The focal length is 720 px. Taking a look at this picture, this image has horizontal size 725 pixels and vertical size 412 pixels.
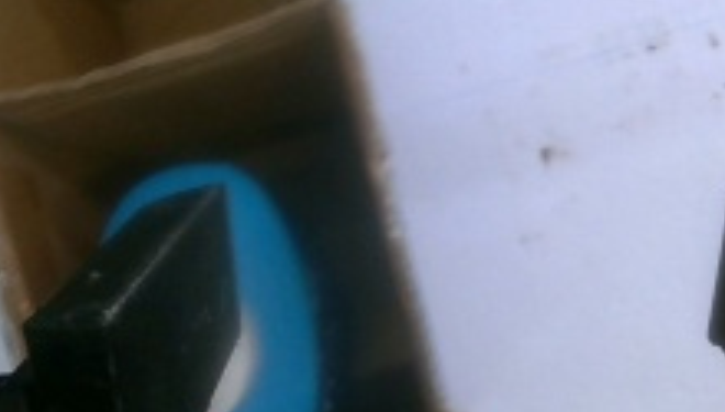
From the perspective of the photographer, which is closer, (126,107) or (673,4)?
(126,107)

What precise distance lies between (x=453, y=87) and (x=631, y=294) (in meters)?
0.130

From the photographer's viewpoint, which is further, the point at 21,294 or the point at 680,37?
the point at 680,37

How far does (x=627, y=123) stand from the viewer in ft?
1.113

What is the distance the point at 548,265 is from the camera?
1.092 ft

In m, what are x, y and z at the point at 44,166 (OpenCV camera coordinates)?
(-0.092, -0.012, 0.214)

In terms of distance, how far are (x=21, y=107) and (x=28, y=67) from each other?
0.043 m

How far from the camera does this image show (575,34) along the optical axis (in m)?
0.345

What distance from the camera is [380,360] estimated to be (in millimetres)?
327

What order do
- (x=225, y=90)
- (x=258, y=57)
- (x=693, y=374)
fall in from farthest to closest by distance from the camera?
(x=693, y=374), (x=225, y=90), (x=258, y=57)

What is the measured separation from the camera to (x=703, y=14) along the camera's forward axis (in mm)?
344

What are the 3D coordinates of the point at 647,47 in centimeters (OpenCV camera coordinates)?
(14.0, -7.8, 34.3)

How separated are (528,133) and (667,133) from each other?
68mm

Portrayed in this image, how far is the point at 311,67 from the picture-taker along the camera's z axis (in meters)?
0.225

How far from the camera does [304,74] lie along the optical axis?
230 mm

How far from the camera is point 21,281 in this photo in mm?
184
